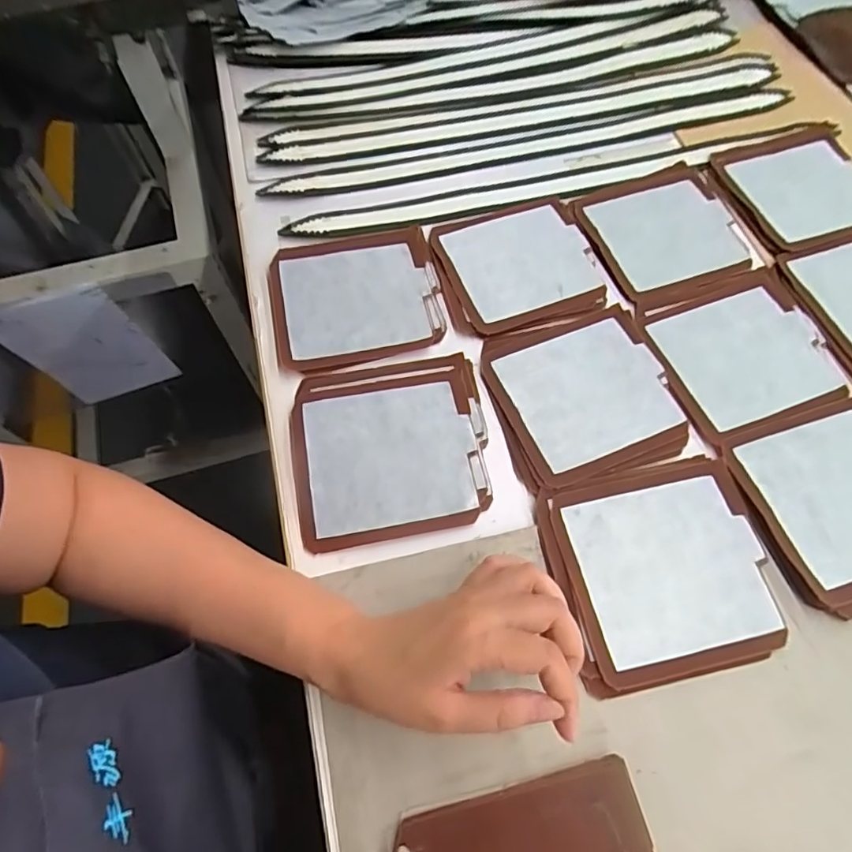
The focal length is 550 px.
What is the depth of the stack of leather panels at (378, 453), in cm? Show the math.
Opposite edges: (292, 470), (489, 439)
Actual span ~ 14.9 cm
Apparent span = sqrt((489 - 292)**2 + (470 - 439)**2) = 199 px
Distance from the camera = focal length * actual span / apparent span = 550 * 14.9 / 199 = 41.2 cm
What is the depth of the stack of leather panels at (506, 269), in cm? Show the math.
Opposite edges: (448, 282), (587, 245)
Actual span ~ 12.9 cm
Apparent span = sqrt((587 - 448)**2 + (282 - 245)**2) = 144 px
Distance from the camera = focal length * actual span / apparent span = 550 * 12.9 / 144 = 49.3 cm
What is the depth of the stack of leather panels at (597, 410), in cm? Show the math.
Opposite edges: (500, 418), (662, 371)
Actual span ~ 13.3 cm
Apparent span = sqrt((662 - 500)**2 + (418 - 371)**2) = 169 px
Distance from the camera = focal length * actual span / apparent span = 550 * 13.3 / 169 = 43.3 cm
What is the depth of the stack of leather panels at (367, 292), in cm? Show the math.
Opposite edges: (272, 318), (439, 289)
Actual span ~ 14.7 cm
Apparent span = sqrt((439 - 272)**2 + (318 - 289)**2) = 169 px
Distance from the camera = focal length * actual span / apparent span = 550 * 14.7 / 169 = 47.8 cm
